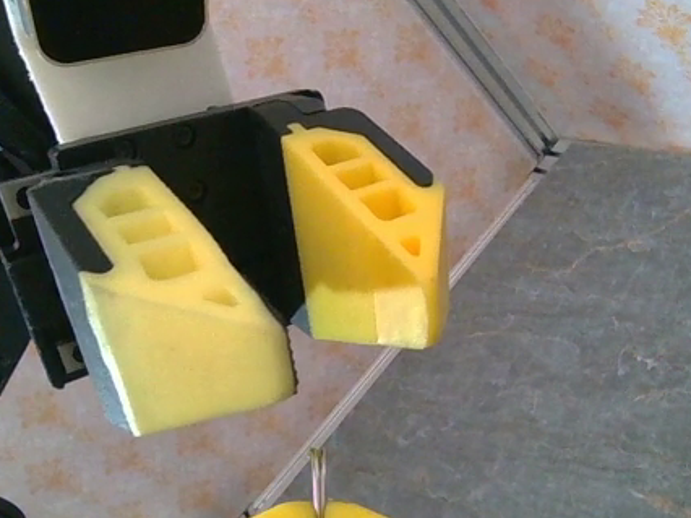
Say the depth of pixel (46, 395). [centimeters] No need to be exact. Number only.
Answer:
75
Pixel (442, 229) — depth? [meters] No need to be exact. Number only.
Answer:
0.14
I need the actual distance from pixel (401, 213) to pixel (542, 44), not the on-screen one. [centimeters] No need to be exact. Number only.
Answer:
66
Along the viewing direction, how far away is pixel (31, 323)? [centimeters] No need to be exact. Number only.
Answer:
16
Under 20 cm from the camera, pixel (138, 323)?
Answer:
Yes
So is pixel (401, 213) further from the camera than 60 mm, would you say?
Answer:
Yes
